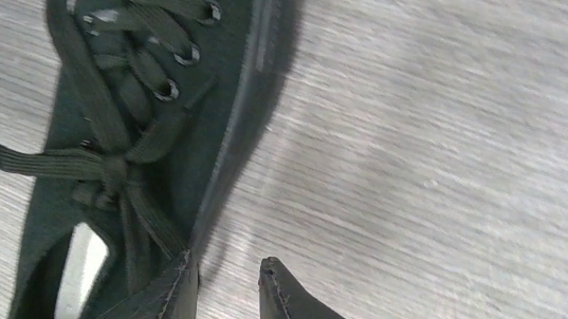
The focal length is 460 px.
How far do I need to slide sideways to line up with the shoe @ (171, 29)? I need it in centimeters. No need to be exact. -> Estimate: 2 centimeters to the left.
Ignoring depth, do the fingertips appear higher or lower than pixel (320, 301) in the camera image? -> In the camera image, the fingertips appear higher than pixel (320, 301).
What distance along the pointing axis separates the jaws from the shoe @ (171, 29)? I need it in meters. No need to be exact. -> 0.08 meters or so.
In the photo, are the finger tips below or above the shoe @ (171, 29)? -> The finger tips appear below the shoe @ (171, 29) in the photo.
